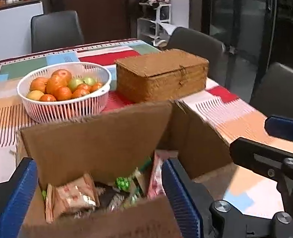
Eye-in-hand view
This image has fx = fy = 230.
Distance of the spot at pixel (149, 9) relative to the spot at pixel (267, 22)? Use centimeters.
124.6
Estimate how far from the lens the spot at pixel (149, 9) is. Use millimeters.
2136
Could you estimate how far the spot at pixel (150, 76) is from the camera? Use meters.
0.558
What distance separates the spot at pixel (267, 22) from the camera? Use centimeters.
129.9
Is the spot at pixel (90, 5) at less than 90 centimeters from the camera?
No.
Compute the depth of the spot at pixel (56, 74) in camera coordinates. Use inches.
25.2
